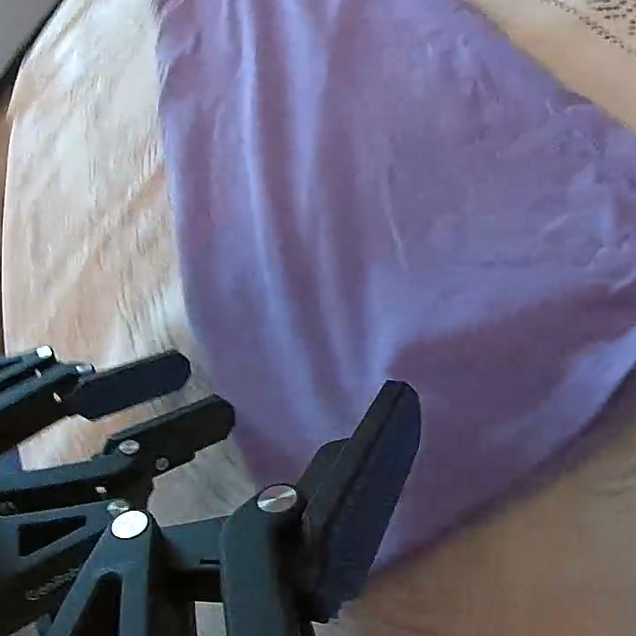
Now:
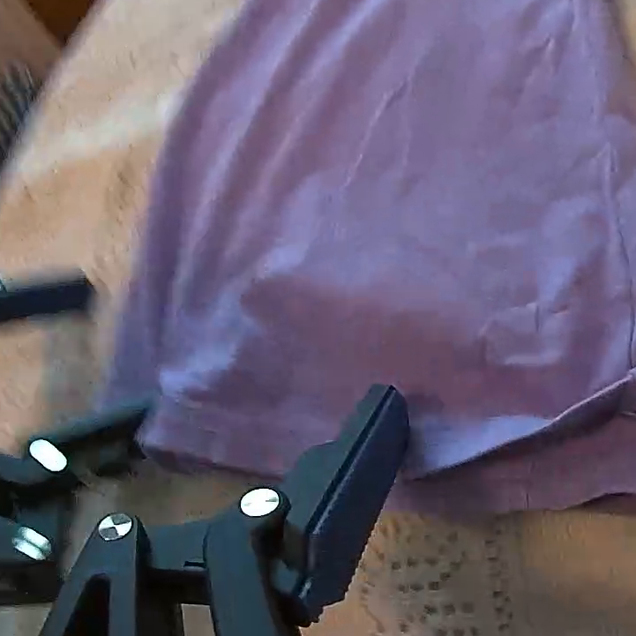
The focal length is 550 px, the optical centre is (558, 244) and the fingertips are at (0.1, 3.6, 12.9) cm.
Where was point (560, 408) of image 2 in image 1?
out of view
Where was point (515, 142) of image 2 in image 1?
[508, 162]
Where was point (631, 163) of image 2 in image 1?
[601, 127]
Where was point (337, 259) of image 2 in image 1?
[445, 306]
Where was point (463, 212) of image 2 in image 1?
[511, 225]
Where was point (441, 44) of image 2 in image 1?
[396, 125]
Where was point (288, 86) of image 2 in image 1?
[289, 218]
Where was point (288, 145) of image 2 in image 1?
[329, 258]
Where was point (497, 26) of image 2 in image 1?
[428, 91]
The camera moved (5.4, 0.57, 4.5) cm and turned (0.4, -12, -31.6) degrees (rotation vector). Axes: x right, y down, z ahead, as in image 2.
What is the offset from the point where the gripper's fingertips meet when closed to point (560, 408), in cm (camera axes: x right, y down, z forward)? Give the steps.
In image 1: out of view, so can't triangulate
Depth by eye: about 11.5 cm
Right of the camera = (x - centre x) * depth / focal length = (560 - 558) * 11.5 / 550 = 0.0 cm
Down from the camera = (y - centre y) * depth / focal length = (408 - 244) * 11.5 / 550 = 3.4 cm
From the fingertips = (right, down, depth) - fingertips = (0.0, 3.4, 11.5) - (0.1, 3.6, 12.9) = (-0.1, -0.2, -1.4) cm
Between the fingers? yes
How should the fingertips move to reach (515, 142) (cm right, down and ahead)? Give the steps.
In image 1: (508, 162)
Lens distortion: small
Without the rotation = (508, 162) rotated by (-0.4, 12, 31.6) degrees = (668, 182)
Parallax in x = 668 - 515 = 153 px
Pixels from centre = 668 - 558 = 110 px
Depth = (focal length * move right - pixels from centre * move ahead) / parallax = (550 * 5.4 - 110 * 4.5) / 153 = (2970 - 495) / 153 = 2475 / 153 = 16.2 cm
Right of the camera = (x - centre x) * depth / focal length = (515 - 558) * 16.2 / 550 = -1.3 cm
Down from the camera = (y - centre y) * depth / focal length = (142 - 244) * 16.2 / 550 = -3.0 cm
From the fingertips = (right, down, depth) - fingertips = (-1.3, -3.0, 16.2) - (0.1, 3.6, 12.9) = (-1.4, -6.6, 3.3) cm
Between the fingers? no
